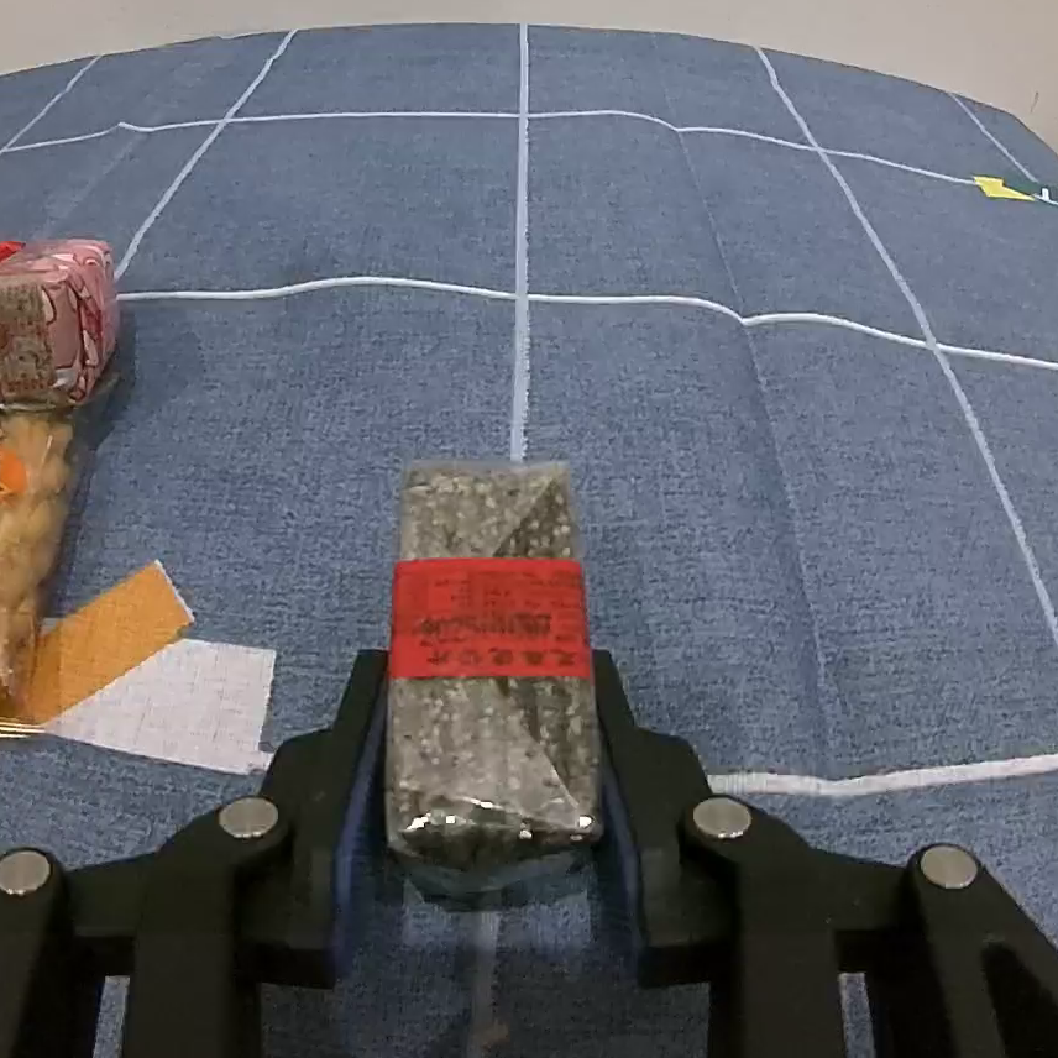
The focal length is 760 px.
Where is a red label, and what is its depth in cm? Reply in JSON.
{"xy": [466, 619], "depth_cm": 9.9}
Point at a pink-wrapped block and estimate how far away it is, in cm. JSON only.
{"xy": [47, 307], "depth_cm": 14.4}
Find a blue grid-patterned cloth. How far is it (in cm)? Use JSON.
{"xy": [954, 535], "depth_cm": 14.8}
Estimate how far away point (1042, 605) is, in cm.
13.5
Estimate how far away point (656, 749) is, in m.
0.091
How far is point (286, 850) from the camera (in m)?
0.074
